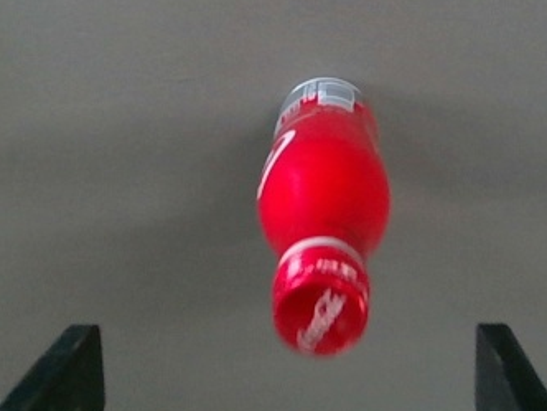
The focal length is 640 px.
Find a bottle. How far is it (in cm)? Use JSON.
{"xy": [323, 200], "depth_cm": 20.4}
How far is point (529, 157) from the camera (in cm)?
34.7
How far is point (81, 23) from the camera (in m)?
0.328
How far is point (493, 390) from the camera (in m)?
0.117
